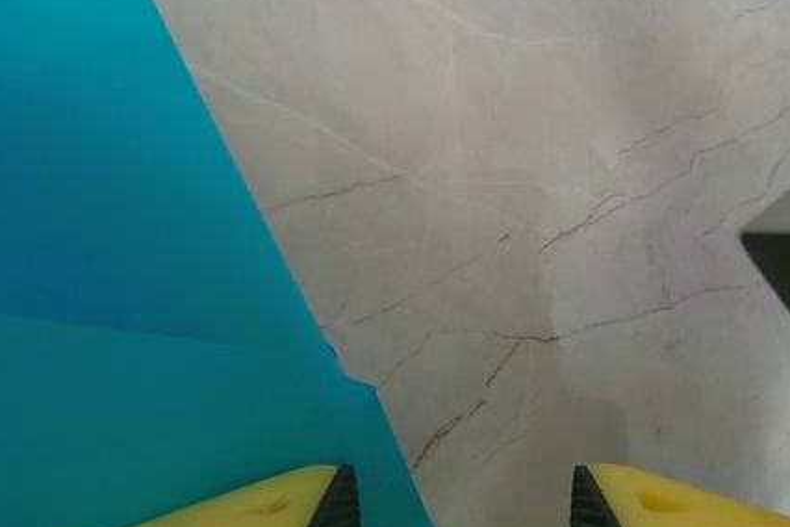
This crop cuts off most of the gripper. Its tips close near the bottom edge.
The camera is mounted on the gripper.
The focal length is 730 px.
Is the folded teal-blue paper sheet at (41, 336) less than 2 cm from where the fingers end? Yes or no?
No.
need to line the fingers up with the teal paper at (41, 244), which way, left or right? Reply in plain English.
Relative to the gripper, the teal paper at (41, 244) is on the left.
